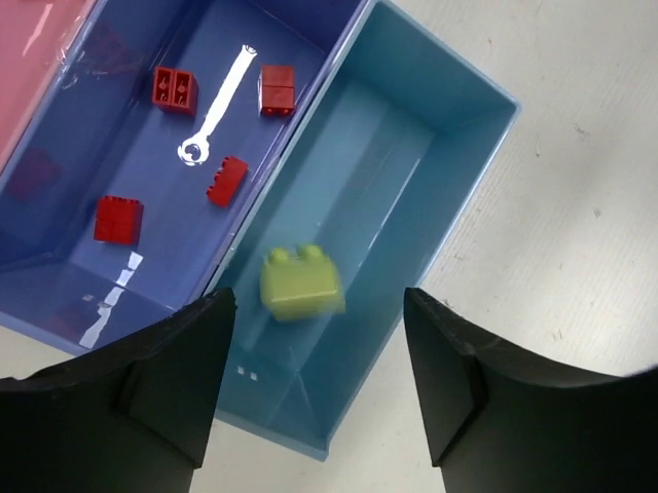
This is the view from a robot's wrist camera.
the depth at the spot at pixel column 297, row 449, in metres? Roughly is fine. About 0.16 m.
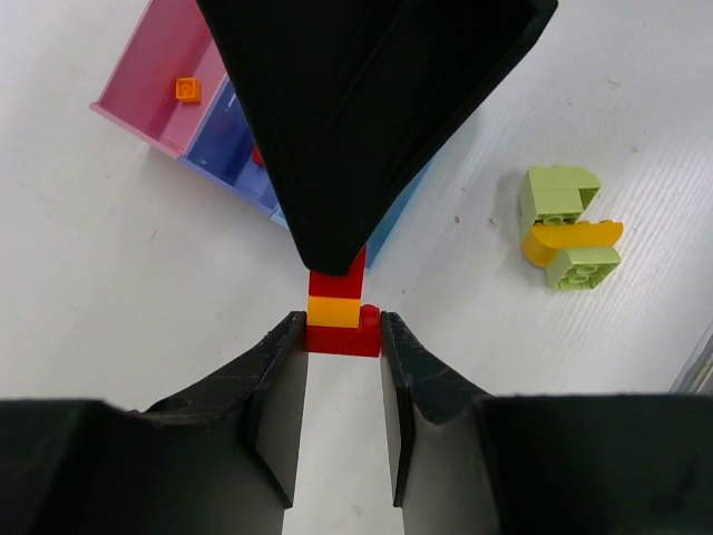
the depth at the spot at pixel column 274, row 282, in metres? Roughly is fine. About 0.36 m.
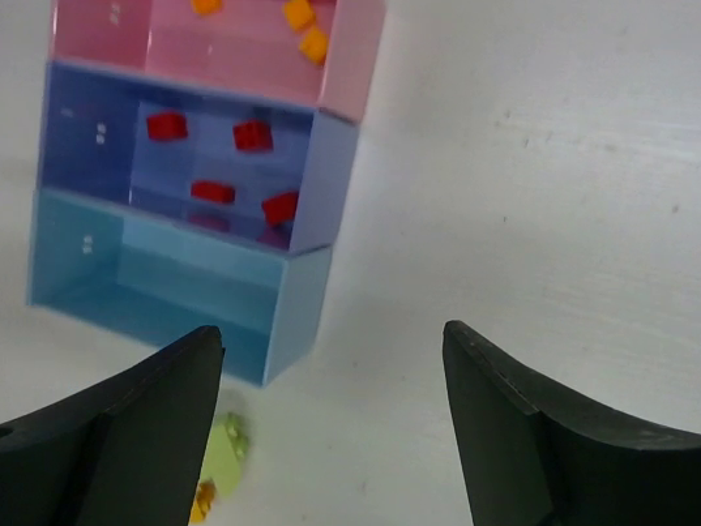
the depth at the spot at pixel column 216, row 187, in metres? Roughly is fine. About 0.33 m.
